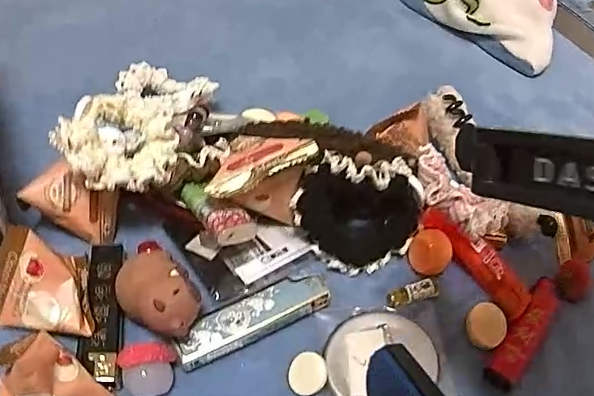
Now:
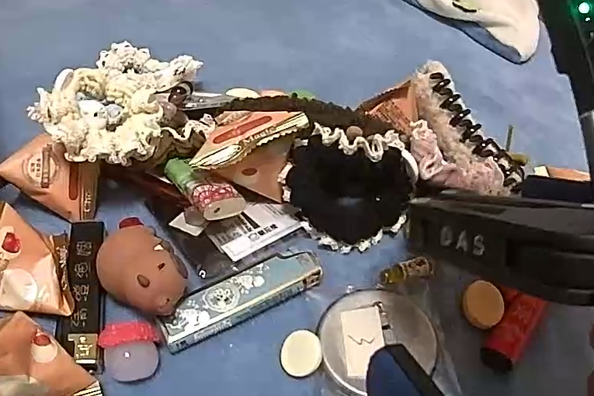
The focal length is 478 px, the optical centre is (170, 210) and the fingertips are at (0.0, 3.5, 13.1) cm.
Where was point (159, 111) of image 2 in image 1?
[175, 138]
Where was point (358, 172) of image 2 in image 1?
[366, 196]
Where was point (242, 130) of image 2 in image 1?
[255, 157]
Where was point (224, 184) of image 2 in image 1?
[237, 210]
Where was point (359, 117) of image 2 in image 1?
[369, 141]
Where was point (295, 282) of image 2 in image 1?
[304, 304]
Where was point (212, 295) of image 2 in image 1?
[224, 317]
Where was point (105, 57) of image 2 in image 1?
[124, 78]
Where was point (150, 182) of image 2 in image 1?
[167, 206]
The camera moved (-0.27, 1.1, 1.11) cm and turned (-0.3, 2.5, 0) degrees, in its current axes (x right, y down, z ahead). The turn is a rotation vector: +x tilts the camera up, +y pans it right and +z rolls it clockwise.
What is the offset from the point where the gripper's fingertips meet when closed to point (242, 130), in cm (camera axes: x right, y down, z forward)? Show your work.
In image 1: (255, 157)
Lens distortion: small
Corrected for the turn = (255, 157) rotated by (0.3, -2.5, 0) degrees = (234, 155)
Parallax in y = 155 − 130 = 25 px
Pixels from centre = 155 − 210 = -55 px
Depth = (focal length × move down − pixels from centre × move ahead) / parallax = (478 × 1.1 − (-55) × 1.11) / 25 = (525.8 − (-61.05)) / 25 = 586.85 / 25 = 23.5 cm
Right of the camera = (x − centre x) × depth / focal length = (242 − 170) × 23.5 / 478 = 3.5 cm
Down from the camera = (y − centre y) × depth / focal length = (130 − 210) × 23.5 / 478 = -3.9 cm
From the fingertips = (right, down, depth) − fingertips = (3.5, -3.9, 23.5) − (0.0, 3.5, 13.1) = (3.5, -7.4, 10.4) cm
Between the fingers? no
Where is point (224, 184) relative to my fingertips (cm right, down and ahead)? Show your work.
In image 1: (237, 210)
Lens distortion: small
Corrected for the turn = (237, 210) rotated by (0.3, -2.5, 0) degrees = (216, 208)
Parallax in y = 208 − 184 = 24 px
Pixels from centre = 208 − 210 = -2 px
Depth = (focal length × move down − pixels from centre × move ahead) / parallax = (478 × 1.1 − (-2) × 1.11) / 24 = (525.8 − (-2.22)) / 24 = 528.02 / 24 = 22.0 cm
Right of the camera = (x − centre x) × depth / focal length = (224 − 170) × 22.0 / 478 = 2.5 cm
Down from the camera = (y − centre y) × depth / focal length = (184 − 210) × 22.0 / 478 = -1.2 cm
From the fingertips = (right, down, depth) − fingertips = (2.5, -1.2, 22.0) − (0.0, 3.5, 13.1) = (2.5, -4.7, 8.9) cm
Between the fingers? no
